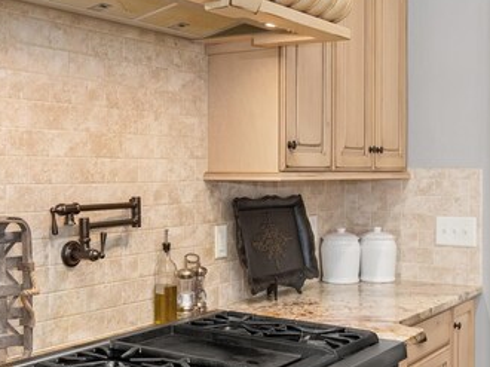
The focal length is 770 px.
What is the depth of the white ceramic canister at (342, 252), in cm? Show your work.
Edges: (340, 227), (340, 284)
Physical size ≈ 24.3 cm
Size in pixels = 284 - 227 = 57 px
Distance = focal length × physical size / size in pixels = 770 × 24.3 / 57 = 328.3 cm
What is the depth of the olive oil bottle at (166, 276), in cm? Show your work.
Edges: (166, 229), (164, 323)
Physical size ≈ 30.4 cm
Size in pixels = √((166 - 164)² + (323 - 229)²) = 94 px
Distance = focal length × physical size / size in pixels = 770 × 30.4 / 94 = 249.0 cm
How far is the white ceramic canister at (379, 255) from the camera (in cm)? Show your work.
Edges: (379, 226), (379, 283)
Physical size ≈ 24.4 cm
Size in pixels = 283 - 226 = 57 px
Distance = focal length × physical size / size in pixels = 770 × 24.4 / 57 = 329.6 cm
